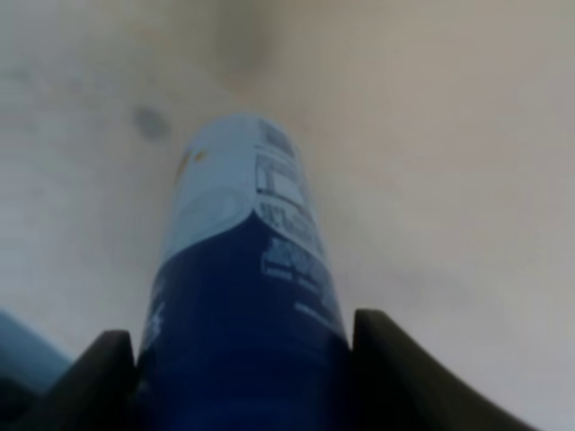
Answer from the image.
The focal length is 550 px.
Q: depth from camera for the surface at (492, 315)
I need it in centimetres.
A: 35 cm
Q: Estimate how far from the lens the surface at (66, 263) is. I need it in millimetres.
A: 409 mm
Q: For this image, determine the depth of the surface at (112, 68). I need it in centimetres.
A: 37 cm
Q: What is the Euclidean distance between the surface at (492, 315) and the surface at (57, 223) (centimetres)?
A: 31 cm
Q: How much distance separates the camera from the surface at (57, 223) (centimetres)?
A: 41 cm
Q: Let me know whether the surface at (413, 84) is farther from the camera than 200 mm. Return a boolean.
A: True
